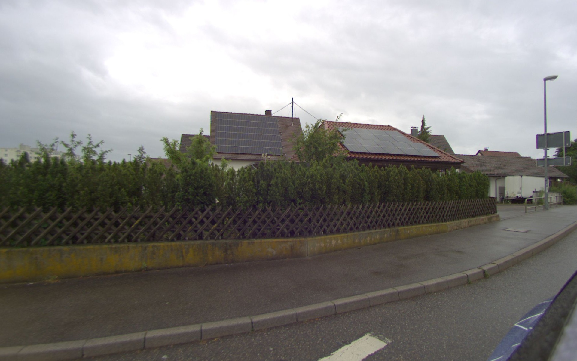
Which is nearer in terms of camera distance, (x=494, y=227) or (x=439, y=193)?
(x=439, y=193)

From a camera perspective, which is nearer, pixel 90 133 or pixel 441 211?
pixel 441 211

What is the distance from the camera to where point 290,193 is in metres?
5.76

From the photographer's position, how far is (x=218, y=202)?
5.36 m

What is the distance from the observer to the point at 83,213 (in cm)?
458

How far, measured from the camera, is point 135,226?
5.00m

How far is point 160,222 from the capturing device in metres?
4.91

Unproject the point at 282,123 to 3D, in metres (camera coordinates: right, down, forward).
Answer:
(-0.22, -5.35, 31.19)

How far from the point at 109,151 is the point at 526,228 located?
13.3m

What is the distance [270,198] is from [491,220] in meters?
9.32

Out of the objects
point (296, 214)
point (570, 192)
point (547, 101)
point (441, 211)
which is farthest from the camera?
point (570, 192)

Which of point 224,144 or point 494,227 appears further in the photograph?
point 224,144

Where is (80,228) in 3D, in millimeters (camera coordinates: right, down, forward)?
(-3105, 755, 4546)

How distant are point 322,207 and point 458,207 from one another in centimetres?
528

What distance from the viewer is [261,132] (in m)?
29.5

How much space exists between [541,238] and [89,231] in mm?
9887

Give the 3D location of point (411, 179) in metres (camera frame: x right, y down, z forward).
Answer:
(3.43, 0.07, 8.04)

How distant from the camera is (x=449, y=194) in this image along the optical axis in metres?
9.33

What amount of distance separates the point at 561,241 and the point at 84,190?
1085 cm

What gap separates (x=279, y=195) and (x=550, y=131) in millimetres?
20992

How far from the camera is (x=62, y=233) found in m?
4.51

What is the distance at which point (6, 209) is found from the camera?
431 centimetres

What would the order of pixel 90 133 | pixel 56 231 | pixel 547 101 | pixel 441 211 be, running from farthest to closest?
1. pixel 547 101
2. pixel 90 133
3. pixel 441 211
4. pixel 56 231
